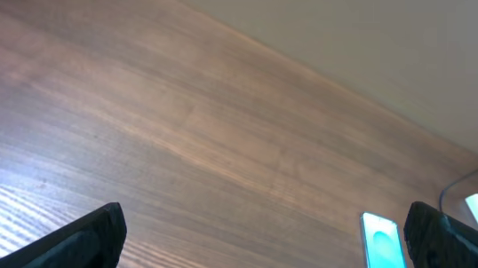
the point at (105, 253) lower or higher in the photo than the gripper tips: lower
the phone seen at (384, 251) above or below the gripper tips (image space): below
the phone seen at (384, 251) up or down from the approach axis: down
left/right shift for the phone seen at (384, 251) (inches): right by 7.1
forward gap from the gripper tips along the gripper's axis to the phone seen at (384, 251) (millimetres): 231
